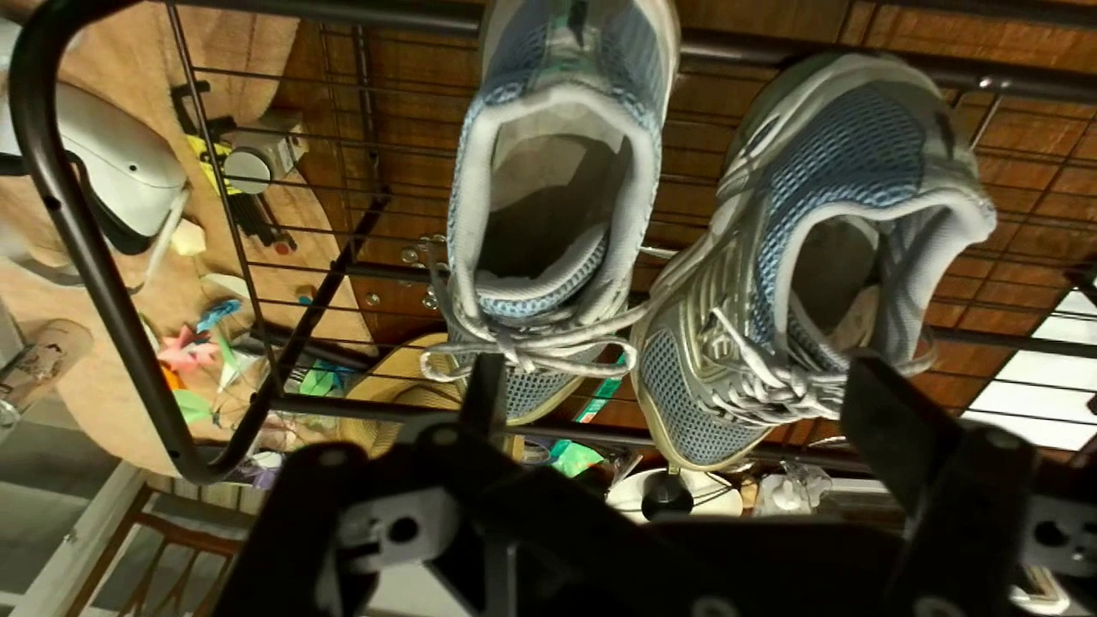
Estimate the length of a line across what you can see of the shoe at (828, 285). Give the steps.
Actual size ~ 10.6 cm
Edges: (711, 220), (919, 335)
Apparent size = sqrt((919 - 711)**2 + (335 - 220)**2) = 238 px
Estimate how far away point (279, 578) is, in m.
0.082
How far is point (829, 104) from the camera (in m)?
0.262
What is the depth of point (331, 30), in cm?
60.0
